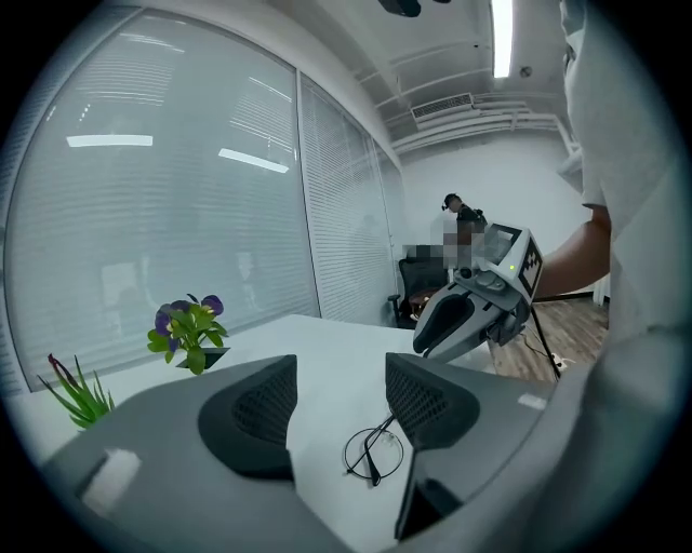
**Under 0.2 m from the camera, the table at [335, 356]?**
No.

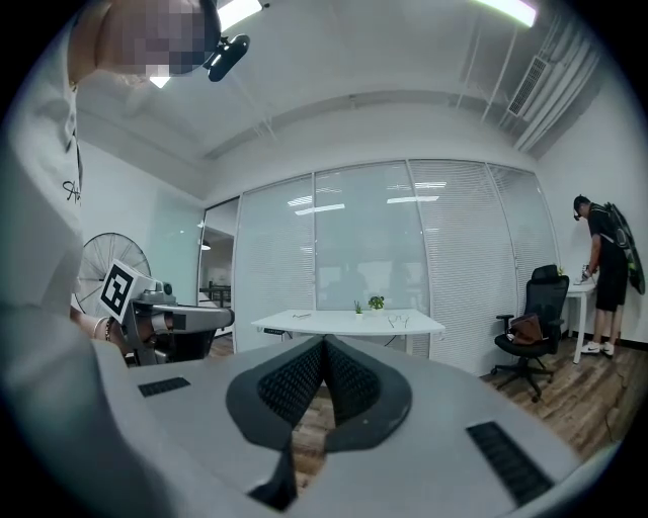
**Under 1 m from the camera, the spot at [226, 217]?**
No.

